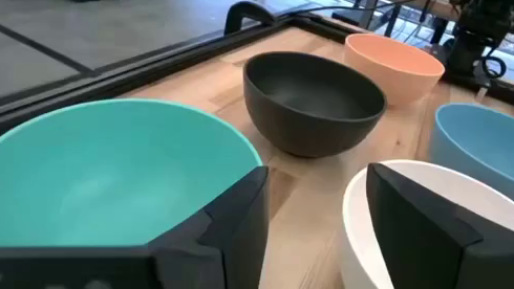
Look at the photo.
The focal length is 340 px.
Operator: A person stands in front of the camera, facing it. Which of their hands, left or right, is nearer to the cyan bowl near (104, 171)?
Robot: right
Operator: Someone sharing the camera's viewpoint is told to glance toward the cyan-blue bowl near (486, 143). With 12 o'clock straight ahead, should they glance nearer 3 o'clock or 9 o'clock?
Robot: 3 o'clock
